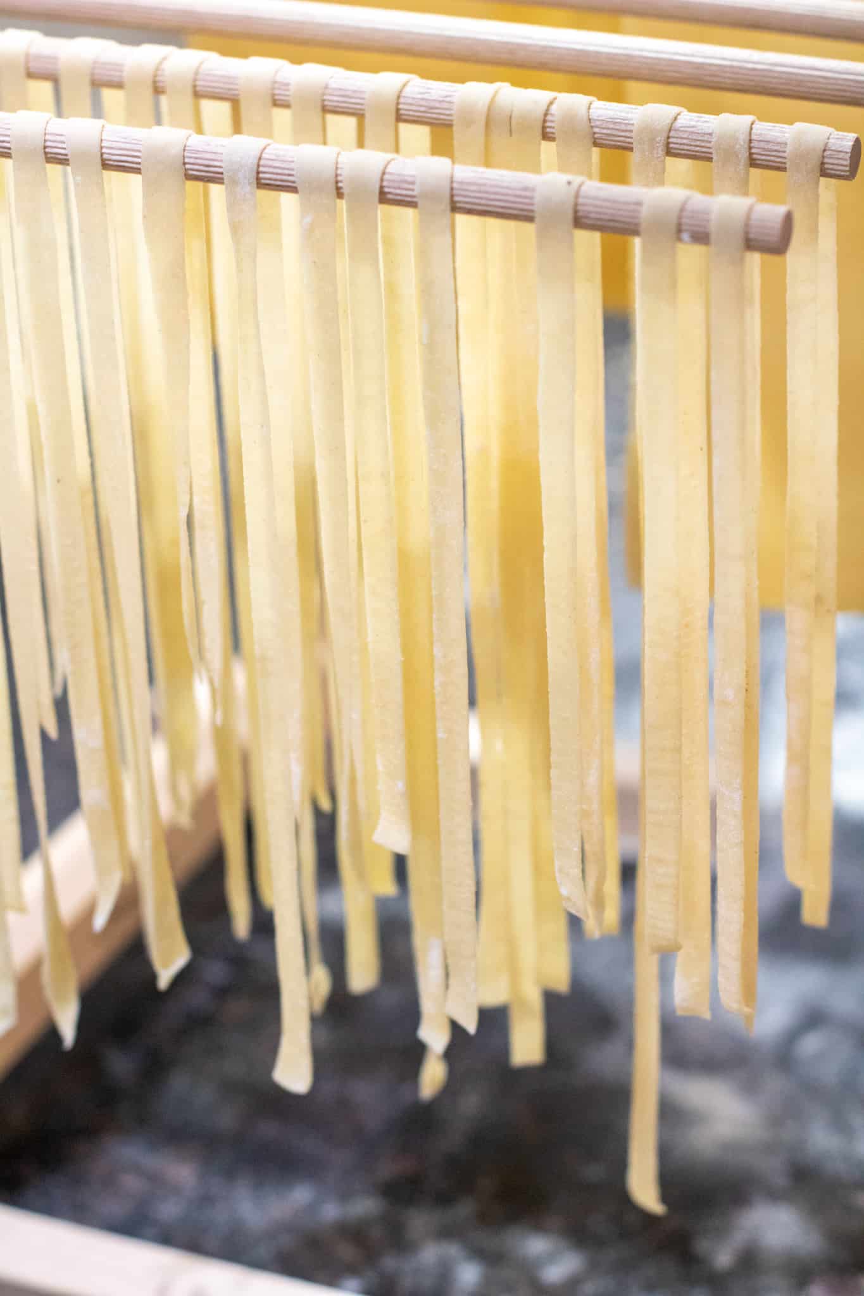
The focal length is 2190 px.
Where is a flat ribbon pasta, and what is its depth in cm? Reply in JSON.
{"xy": [412, 603], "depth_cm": 53.8}
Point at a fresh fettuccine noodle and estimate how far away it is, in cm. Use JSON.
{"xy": [666, 602], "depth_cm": 49.7}
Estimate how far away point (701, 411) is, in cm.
49.4
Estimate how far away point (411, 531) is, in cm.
52.9
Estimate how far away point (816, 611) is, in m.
0.528
